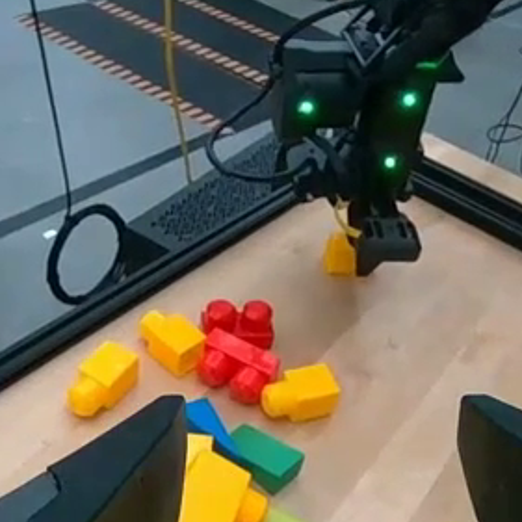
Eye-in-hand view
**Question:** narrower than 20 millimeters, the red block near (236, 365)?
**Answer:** No

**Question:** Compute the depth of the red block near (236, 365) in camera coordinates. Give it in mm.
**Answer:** 491 millimeters

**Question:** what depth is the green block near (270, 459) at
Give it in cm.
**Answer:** 44.2 centimeters

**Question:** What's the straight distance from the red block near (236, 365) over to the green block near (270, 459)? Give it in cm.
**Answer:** 8.7 centimeters

